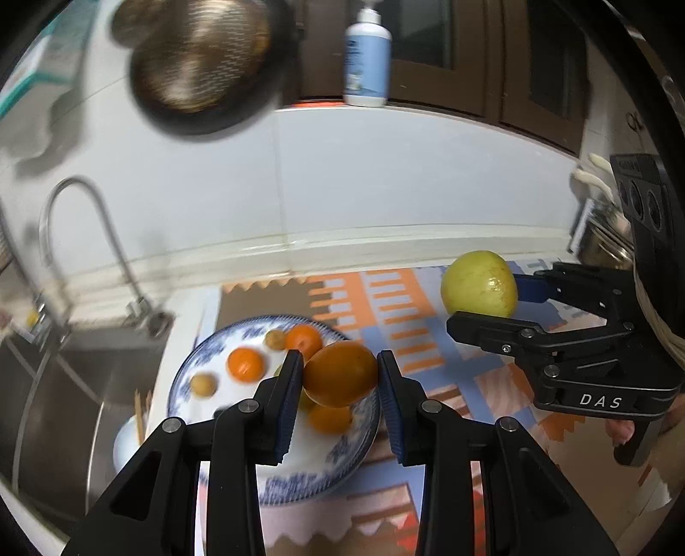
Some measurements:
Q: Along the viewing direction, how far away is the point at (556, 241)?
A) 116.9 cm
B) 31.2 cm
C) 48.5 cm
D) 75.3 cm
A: C)
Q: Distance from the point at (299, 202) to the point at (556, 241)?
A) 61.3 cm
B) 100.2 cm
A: A)
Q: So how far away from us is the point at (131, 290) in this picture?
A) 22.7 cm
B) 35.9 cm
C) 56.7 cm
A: B)
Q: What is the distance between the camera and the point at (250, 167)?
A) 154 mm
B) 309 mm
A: B)
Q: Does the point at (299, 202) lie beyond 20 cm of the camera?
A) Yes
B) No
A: A)
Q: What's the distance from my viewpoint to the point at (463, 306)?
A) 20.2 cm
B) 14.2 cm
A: B)
